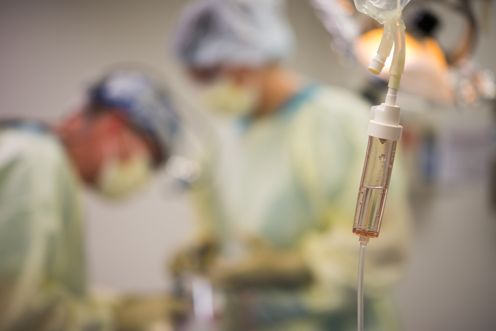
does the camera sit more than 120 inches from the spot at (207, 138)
No

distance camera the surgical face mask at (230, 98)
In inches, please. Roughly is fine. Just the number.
44

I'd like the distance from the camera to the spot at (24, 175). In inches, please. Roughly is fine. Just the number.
32

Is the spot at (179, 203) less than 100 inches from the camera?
Yes

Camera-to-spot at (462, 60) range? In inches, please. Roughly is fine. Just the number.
28

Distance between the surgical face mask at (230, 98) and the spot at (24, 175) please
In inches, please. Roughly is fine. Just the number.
19

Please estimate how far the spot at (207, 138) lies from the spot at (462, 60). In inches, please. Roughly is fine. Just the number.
30

